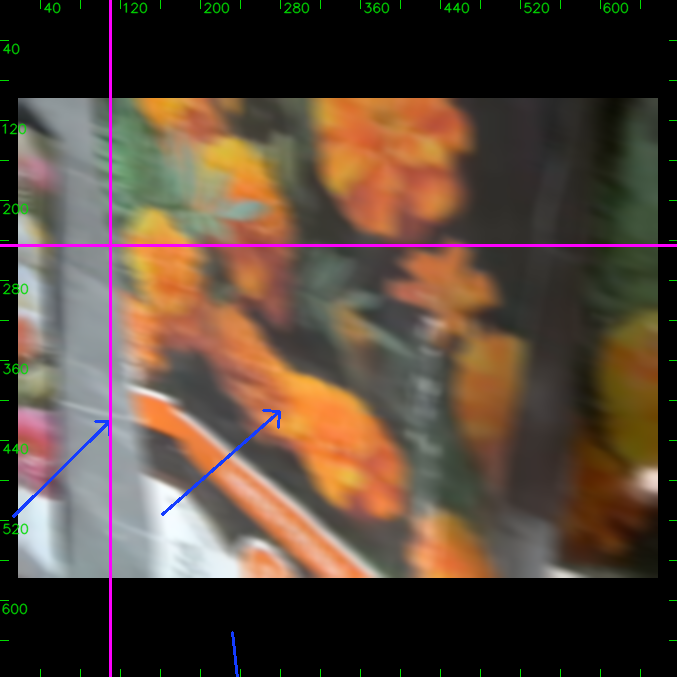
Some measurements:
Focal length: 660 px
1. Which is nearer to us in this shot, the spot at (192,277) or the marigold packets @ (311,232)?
The marigold packets @ (311,232) is closer.
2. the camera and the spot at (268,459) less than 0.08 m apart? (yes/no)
no
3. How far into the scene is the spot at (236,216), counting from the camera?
The camera is 0.12 m from the spot at (236,216).
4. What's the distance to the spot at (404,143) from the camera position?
About 0.09 m.
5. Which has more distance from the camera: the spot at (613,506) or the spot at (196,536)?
It would be the spot at (196,536).
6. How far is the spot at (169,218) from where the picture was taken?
It's about 0.14 m away.
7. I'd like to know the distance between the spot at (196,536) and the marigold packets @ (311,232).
The distance is about 0.10 m.
